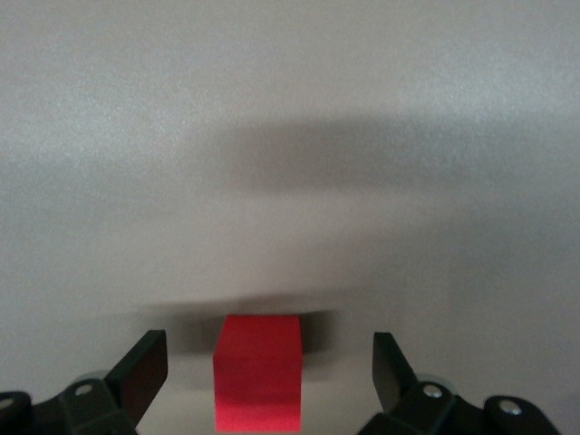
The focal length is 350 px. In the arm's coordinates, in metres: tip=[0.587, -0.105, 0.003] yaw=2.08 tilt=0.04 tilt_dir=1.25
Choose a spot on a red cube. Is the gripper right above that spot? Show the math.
Red cube: pixel (258, 351)
Spot straight below the gripper: (270, 354)
Error right in the picture ~ -0.003 m
Error up in the picture ~ 0.013 m
Picture right, in the arm's axes = (cos(yaw), sin(yaw)) = (cos(2.08), sin(2.08)) = (-0.487, 0.873)
Picture up, in the arm's axes = (-sin(yaw), cos(yaw)) = (-0.873, -0.487)
Move = error right * picture right + error up * picture up = -0.003 * (-0.487, 0.873) + 0.013 * (-0.873, -0.487) = (-0.010, -0.009) m
New position = tip + move = (0.587, -0.105) + (-0.010, -0.009) = (0.577, -0.114) m
Length of the move = sqrt((-0.010)**2 + (-0.009)**2) = 0.013 m
Lined up (within 0.02 m)? 0.013 < 0.02, so yes
